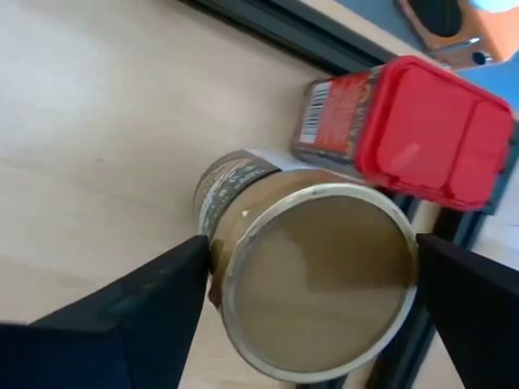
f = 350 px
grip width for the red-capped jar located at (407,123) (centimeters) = 5.1
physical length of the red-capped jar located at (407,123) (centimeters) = 10.2
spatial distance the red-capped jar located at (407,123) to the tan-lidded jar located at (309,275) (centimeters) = 7.4
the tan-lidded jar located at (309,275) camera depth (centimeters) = 10.0
